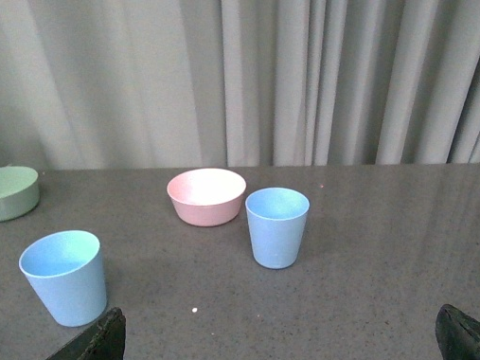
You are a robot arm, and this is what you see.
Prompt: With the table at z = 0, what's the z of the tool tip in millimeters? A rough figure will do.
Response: 227 millimetres

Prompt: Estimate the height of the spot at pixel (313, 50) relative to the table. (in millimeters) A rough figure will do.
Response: 208 millimetres

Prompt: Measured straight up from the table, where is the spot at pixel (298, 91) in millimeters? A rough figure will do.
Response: 146 millimetres

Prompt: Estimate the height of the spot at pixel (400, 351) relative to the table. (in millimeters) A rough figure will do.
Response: 0 millimetres

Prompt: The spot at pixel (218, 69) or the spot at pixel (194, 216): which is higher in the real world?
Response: The spot at pixel (218, 69)

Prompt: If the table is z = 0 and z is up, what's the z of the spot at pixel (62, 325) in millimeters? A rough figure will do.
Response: 0 millimetres

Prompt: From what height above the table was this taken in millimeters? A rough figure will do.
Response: 301 millimetres

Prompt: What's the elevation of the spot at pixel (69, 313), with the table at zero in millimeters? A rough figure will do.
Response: 23 millimetres

